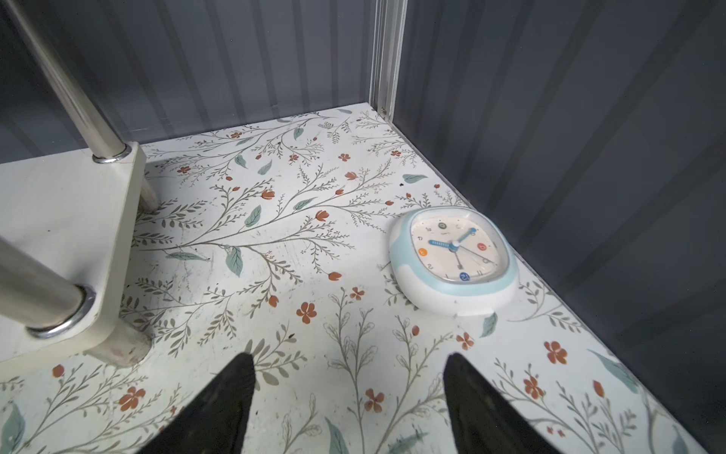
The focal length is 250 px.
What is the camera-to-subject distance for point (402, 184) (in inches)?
12.68

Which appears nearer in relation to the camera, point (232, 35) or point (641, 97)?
point (641, 97)

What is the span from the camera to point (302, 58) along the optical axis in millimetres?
412

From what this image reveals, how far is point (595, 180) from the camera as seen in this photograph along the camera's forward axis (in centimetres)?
21.7

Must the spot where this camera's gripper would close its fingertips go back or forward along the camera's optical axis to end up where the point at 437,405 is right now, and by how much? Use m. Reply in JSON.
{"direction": "forward", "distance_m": 0.080}

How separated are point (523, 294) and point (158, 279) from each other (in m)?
0.33

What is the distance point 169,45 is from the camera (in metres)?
0.34

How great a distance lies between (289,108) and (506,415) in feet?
1.58

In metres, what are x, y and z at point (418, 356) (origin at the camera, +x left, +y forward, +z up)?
(-0.052, 0.193, -0.097)

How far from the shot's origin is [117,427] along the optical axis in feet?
0.54

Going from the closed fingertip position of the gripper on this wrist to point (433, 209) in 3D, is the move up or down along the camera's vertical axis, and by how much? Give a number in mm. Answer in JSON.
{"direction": "up", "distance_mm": 61}

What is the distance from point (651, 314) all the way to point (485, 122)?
0.729 ft

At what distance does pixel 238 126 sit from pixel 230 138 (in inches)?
2.84

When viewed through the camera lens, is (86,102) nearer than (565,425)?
No

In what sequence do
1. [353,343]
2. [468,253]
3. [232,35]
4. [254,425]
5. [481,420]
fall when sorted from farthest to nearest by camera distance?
[232,35]
[468,253]
[353,343]
[254,425]
[481,420]

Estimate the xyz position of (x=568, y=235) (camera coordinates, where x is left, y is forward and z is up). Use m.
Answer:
(-0.214, 0.249, -0.013)

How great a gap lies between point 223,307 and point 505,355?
9.04 inches

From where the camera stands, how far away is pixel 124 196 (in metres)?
0.21

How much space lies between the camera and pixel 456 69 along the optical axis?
0.33 m

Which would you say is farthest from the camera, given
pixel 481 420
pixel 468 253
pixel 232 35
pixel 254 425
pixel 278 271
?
pixel 232 35

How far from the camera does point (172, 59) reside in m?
0.35

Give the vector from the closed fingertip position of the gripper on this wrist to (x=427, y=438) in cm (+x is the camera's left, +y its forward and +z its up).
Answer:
(-5.1, 6.8, -8.0)

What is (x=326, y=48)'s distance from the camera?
415 mm

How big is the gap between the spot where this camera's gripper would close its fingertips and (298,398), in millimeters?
109

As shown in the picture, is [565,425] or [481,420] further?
[565,425]

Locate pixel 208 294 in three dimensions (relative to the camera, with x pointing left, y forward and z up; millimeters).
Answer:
(124, 223, -60)

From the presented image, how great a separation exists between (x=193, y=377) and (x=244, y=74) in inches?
15.25
